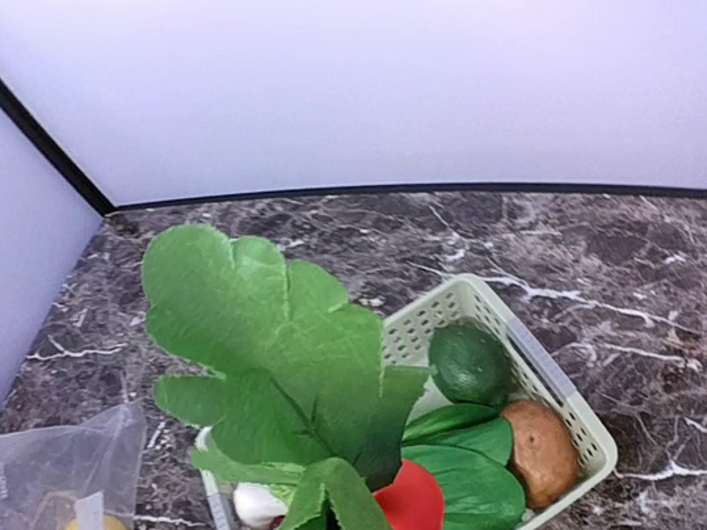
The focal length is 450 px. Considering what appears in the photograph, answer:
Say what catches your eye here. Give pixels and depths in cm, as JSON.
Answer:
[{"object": "brown potato", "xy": [542, 448], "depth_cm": 29.8}, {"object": "white bulb", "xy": [259, 504], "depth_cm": 32.5}]

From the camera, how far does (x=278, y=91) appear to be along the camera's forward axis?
1.809 ft

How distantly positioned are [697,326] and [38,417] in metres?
0.895

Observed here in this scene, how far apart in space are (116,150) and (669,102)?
859 mm

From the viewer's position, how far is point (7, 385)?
66.8 centimetres

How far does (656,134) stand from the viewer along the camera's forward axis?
431 mm

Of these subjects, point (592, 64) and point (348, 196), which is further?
point (348, 196)

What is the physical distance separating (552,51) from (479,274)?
25.5 centimetres

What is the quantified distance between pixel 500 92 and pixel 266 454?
472mm

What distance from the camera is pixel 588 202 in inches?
19.20

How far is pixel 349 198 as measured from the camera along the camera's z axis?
62.1 centimetres

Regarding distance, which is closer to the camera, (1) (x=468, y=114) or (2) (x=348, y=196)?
(1) (x=468, y=114)

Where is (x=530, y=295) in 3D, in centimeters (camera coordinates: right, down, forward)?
(18.5, 3.1, 44.5)

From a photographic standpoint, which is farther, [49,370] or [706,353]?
[49,370]

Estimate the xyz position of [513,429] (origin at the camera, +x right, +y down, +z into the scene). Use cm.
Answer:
(12.5, 12.5, 31.6)

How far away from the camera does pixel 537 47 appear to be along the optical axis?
40.7cm

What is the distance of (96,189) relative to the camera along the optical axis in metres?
0.864

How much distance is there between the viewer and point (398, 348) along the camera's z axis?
1.351ft
